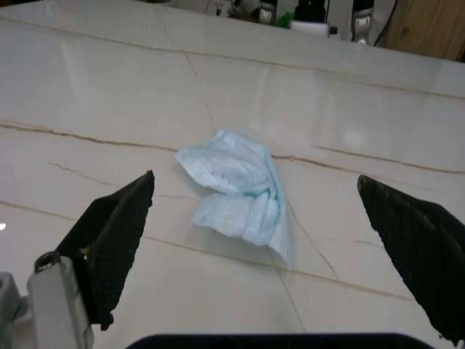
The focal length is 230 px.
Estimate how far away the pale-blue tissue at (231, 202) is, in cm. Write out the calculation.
Physical size ≈ 8.8 cm
Edges: (195, 213), (281, 189)
Apparent size = √((281 - 195)² + (213 - 189)²) = 89 px
Depth = focal length · physical size / apparent size = 230 · 8.8 / 89 = 22.7 cm
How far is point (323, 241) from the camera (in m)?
0.215
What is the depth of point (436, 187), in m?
0.270
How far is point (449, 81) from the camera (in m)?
0.497
